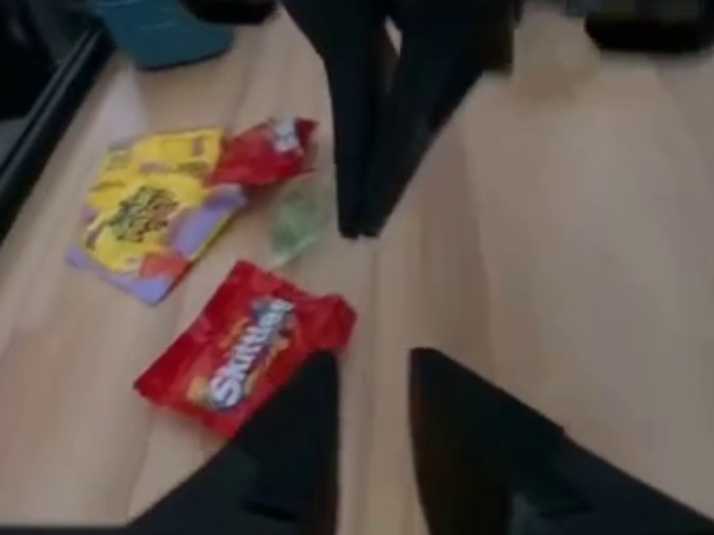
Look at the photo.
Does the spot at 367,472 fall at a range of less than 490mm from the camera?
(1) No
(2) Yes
(2) Yes
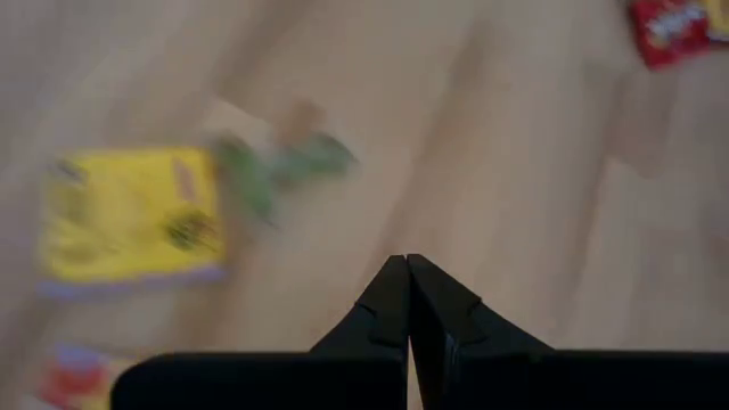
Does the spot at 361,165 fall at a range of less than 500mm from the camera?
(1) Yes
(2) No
(1) Yes
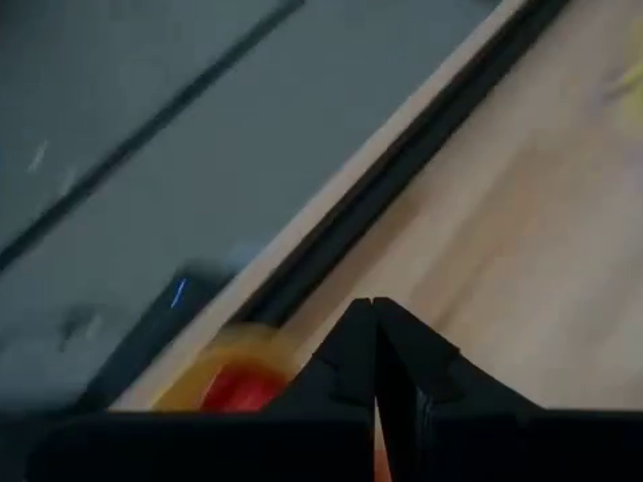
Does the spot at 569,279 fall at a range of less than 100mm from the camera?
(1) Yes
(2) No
(2) No
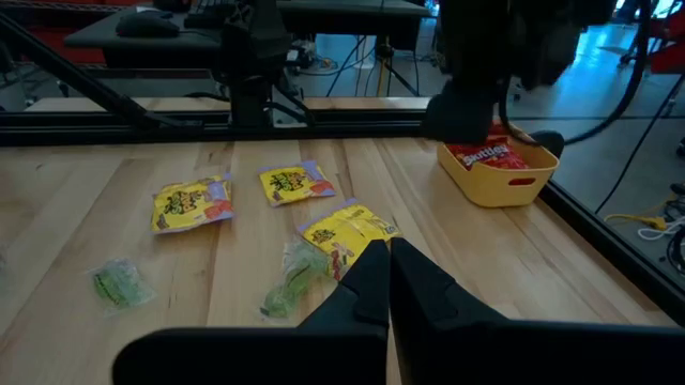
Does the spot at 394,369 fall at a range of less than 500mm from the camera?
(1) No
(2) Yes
(2) Yes
